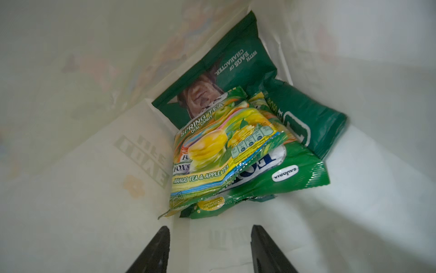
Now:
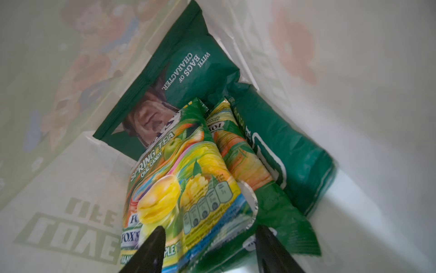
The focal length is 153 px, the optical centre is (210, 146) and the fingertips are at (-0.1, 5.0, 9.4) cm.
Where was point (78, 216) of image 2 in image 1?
[144, 147]
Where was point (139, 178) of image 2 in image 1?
[189, 133]
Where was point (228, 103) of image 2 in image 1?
[262, 95]
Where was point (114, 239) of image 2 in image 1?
[163, 173]
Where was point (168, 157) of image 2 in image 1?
[218, 118]
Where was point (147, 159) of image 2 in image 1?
[198, 121]
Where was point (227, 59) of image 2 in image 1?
[269, 59]
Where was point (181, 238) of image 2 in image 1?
[229, 162]
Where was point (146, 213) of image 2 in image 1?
[195, 154]
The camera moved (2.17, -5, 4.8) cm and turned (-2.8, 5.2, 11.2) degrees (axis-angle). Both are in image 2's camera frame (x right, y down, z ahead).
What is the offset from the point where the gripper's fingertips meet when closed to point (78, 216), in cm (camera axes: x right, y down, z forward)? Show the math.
In image 1: (144, 147)
Lens distortion: small, but non-square pixels can throw off triangulation
Estimated depth ≈ 14.5 cm
Right of the camera ≈ -12.5 cm
Down from the camera ≈ 6.1 cm
Offset = (right, down, depth) − fingertips = (-12.5, 6.1, 14.5) − (-0.1, 5.0, 9.4) = (-12.4, 1.1, 5.1) cm
Between the fingers? no
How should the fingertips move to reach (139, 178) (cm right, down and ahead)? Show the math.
In image 1: (189, 133)
Lens distortion: small, but non-square pixels can throw off triangulation
Estimated depth ≈ 16.0 cm
Right of the camera ≈ -7.4 cm
Down from the camera ≈ 3.1 cm
Offset = (right, down, depth) − fingertips = (-7.4, 3.1, 16.0) − (-0.1, 5.0, 9.4) = (-7.3, -1.9, 6.6) cm
Between the fingers? no
